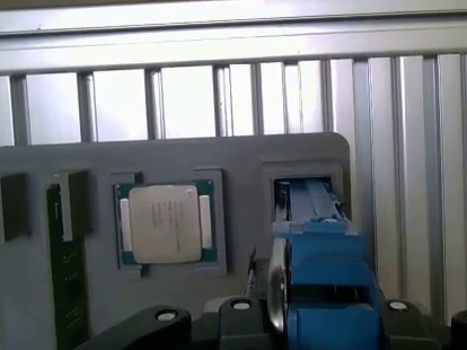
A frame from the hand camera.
How wide do my fingers need to spread to hold the small white-topped chip at x=162, y=210, in centimetres? Just the number.
=> 3.7
How far is the small white-topped chip at x=162, y=210 from me, looking through this camera, in centimetres? Just the number.
=> 23.5
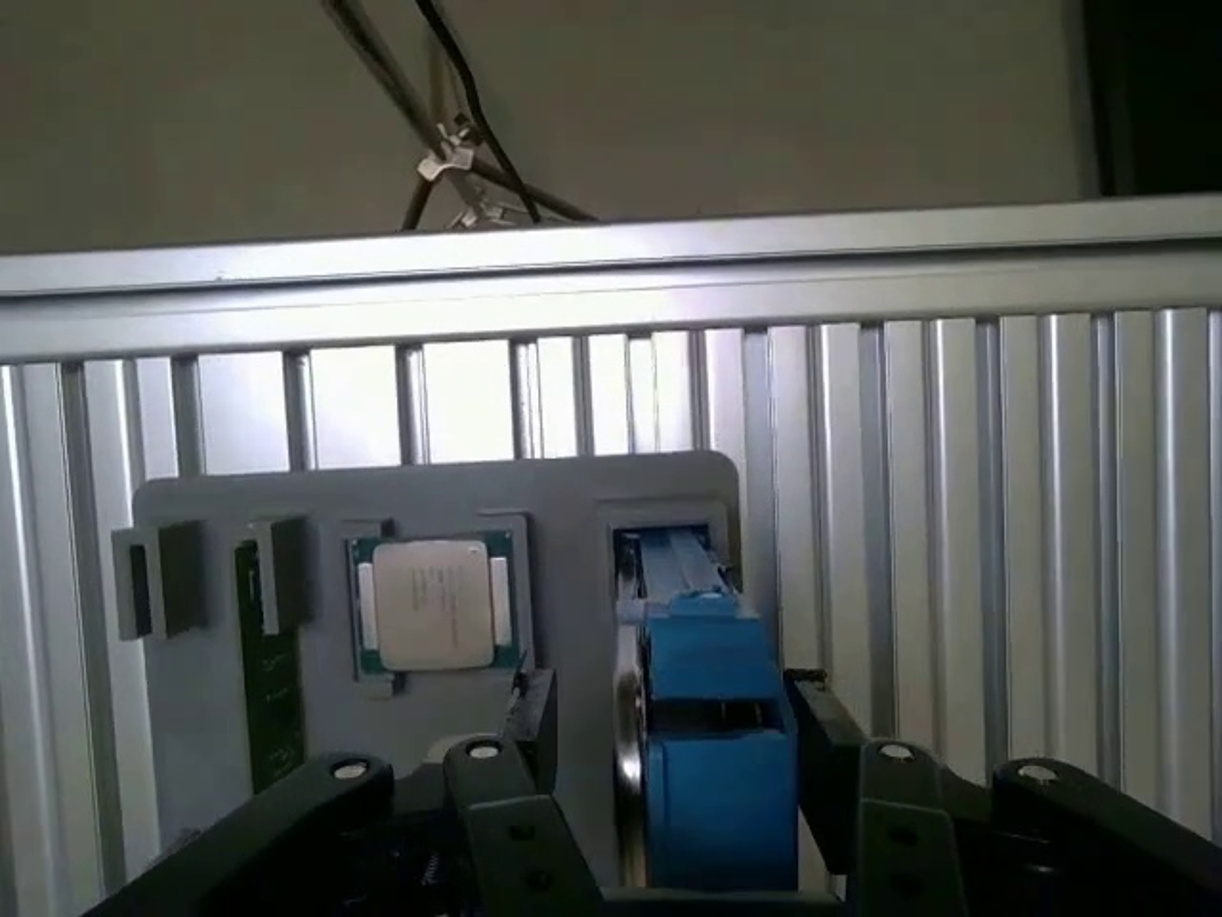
How far is the small white-topped chip at x=430, y=583 from me, looking through this camera, in centimetres? Just the number.
=> 24.0
